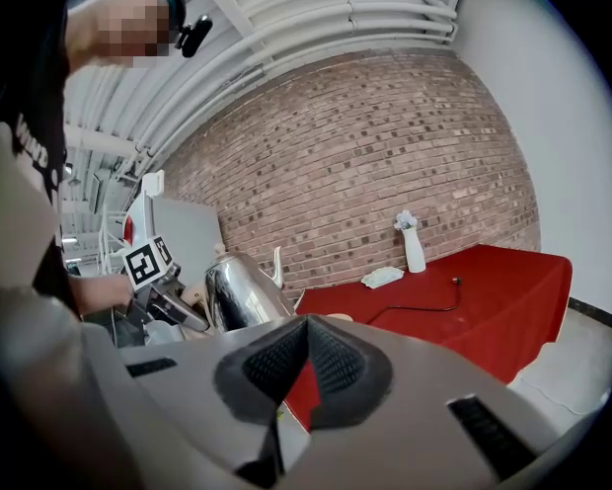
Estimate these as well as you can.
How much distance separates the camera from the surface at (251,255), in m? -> 1.07 meters
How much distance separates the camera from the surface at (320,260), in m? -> 0.93 meters
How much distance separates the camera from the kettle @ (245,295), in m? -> 0.23 meters
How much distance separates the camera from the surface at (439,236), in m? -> 0.72 meters
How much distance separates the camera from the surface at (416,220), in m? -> 0.65 meters
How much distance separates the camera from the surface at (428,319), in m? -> 0.33 meters
